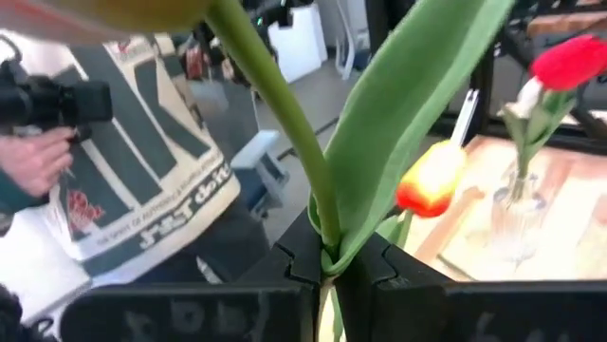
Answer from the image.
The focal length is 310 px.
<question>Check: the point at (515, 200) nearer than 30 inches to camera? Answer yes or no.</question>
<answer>Yes.</answer>
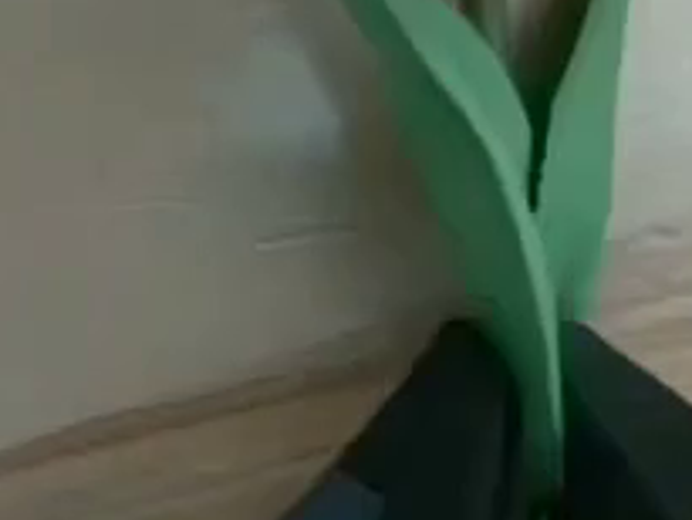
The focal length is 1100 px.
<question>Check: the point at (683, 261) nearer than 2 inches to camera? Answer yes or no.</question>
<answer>No.</answer>
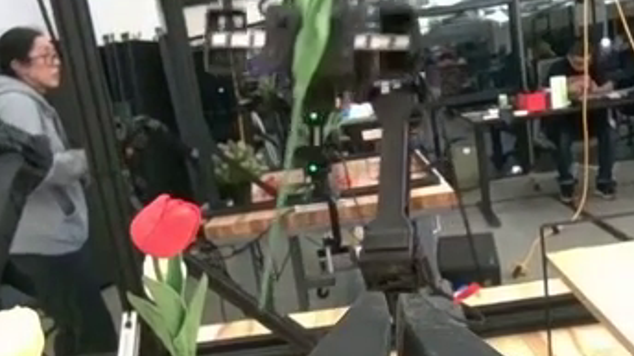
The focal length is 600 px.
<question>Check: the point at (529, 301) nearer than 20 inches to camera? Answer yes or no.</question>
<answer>No.</answer>
